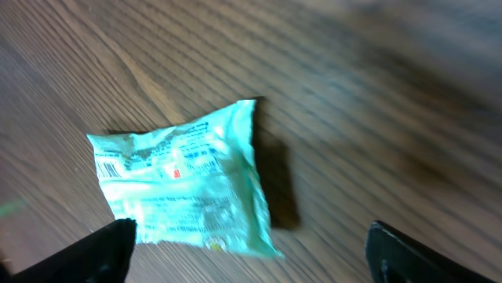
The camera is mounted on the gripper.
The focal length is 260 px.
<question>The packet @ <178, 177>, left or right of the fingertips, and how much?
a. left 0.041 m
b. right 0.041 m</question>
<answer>a</answer>
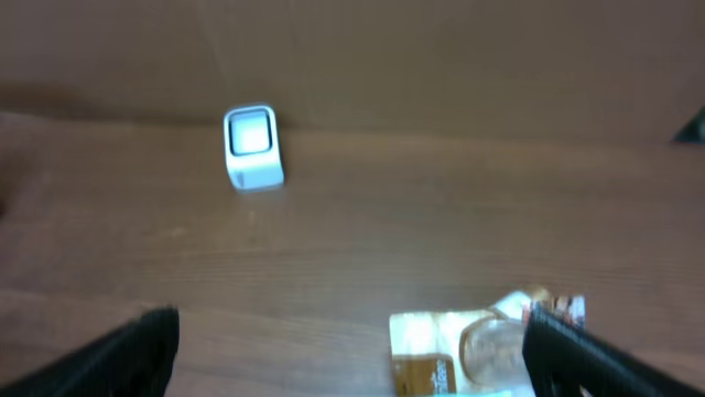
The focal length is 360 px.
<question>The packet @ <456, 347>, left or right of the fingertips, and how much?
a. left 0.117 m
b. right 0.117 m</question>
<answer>b</answer>
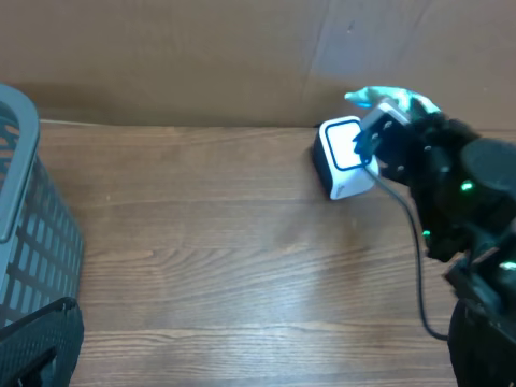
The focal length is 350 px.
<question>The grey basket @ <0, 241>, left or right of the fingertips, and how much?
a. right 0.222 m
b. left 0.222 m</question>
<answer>b</answer>
